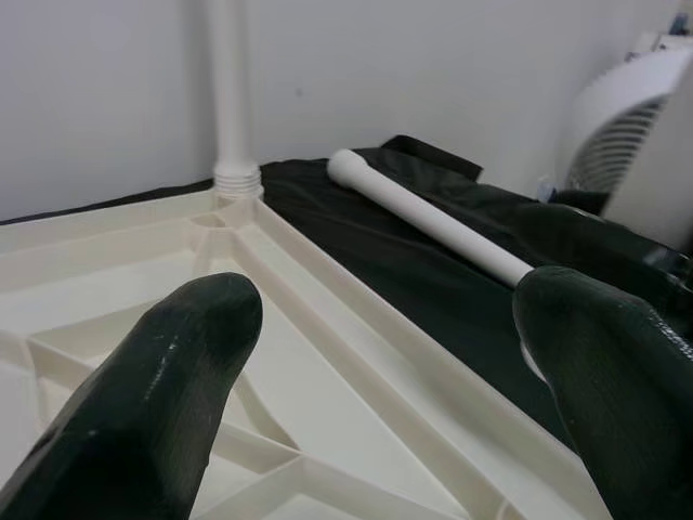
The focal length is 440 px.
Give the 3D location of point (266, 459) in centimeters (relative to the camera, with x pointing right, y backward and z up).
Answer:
(-4.2, -22.3, -10.2)

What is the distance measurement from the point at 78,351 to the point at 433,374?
220 millimetres

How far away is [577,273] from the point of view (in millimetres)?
87

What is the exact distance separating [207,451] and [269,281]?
27.8cm

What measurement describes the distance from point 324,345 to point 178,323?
0.234m

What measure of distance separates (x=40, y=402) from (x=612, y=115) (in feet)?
2.001

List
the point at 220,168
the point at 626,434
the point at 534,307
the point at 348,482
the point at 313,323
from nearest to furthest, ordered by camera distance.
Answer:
the point at 626,434, the point at 534,307, the point at 348,482, the point at 313,323, the point at 220,168

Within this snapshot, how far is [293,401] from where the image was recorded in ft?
0.848

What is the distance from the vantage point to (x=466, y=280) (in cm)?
40.7

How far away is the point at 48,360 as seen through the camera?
0.259 m

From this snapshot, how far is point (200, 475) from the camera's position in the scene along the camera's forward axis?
7.3cm

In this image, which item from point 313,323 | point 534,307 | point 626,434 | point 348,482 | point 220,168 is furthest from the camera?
point 220,168

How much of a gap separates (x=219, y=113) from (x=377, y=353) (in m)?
0.271

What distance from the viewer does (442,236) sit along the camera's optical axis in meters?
0.449

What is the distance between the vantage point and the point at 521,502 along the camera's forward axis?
0.214 meters

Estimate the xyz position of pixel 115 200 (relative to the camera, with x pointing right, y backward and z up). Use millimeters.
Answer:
(-245, -460, 60)

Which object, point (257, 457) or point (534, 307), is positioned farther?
point (257, 457)

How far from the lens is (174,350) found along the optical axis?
66 mm

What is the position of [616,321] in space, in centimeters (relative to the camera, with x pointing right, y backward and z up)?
(4.3, -7.1, -1.0)

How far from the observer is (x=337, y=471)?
220mm

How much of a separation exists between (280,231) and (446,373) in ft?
0.646

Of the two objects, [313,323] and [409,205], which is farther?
[409,205]
